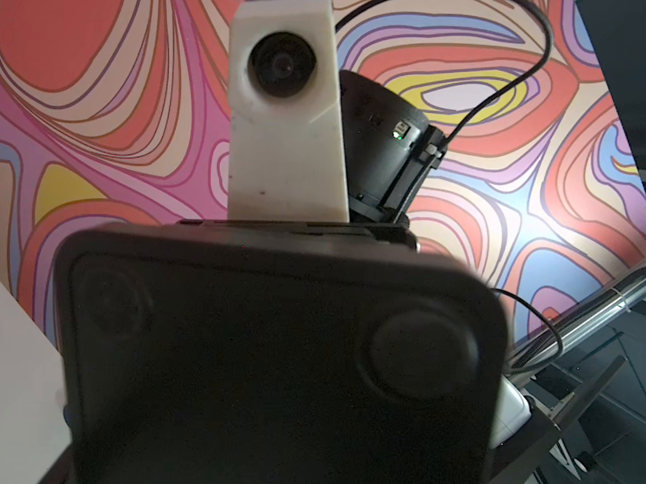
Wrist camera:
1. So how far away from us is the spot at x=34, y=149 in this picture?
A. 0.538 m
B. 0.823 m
A. 0.538 m
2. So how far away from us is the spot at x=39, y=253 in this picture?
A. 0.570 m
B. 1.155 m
A. 0.570 m
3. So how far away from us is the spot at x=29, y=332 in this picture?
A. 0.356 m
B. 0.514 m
B. 0.514 m
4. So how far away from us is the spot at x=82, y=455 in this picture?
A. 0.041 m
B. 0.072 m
B. 0.072 m
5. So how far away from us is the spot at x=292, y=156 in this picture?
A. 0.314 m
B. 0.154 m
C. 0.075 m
B. 0.154 m
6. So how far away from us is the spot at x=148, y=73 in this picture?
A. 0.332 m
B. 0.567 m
B. 0.567 m
